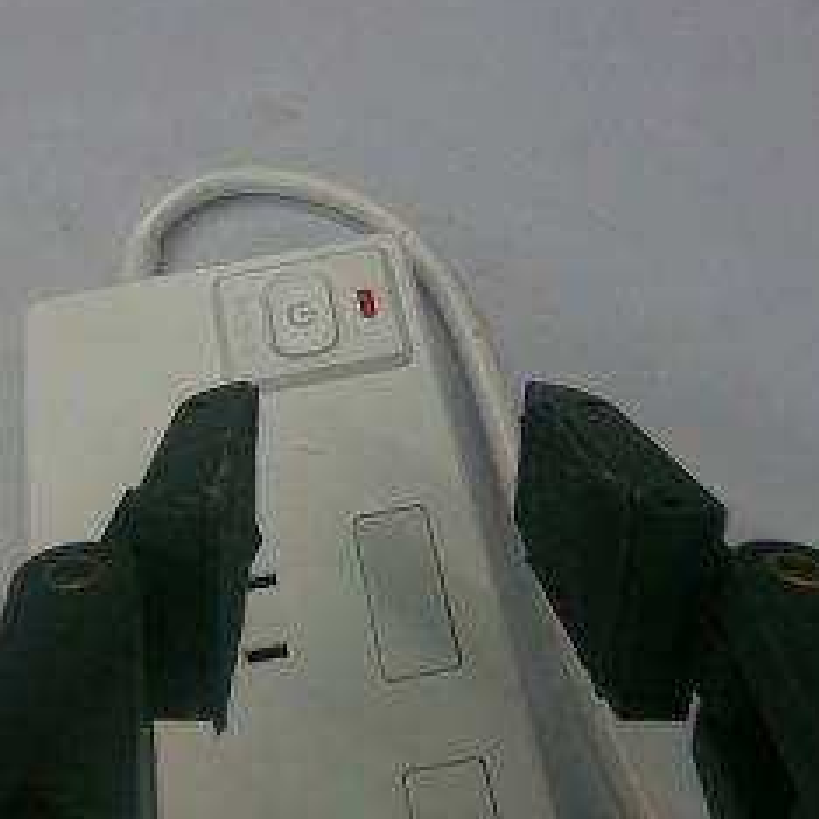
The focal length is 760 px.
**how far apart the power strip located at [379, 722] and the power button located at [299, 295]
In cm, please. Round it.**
8 cm

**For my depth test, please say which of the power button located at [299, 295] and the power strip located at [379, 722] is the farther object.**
the power button

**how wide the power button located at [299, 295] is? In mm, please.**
14 mm

